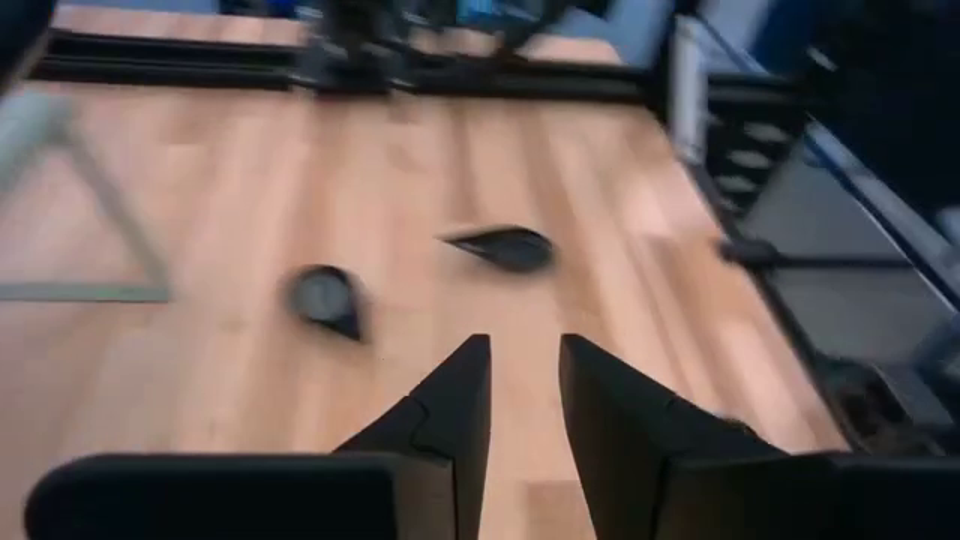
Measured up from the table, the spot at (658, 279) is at 0.0 inches.
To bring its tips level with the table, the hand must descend 8.0 inches.
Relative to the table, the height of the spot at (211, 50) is 0.6 inches.
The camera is 11.7 inches above the table.
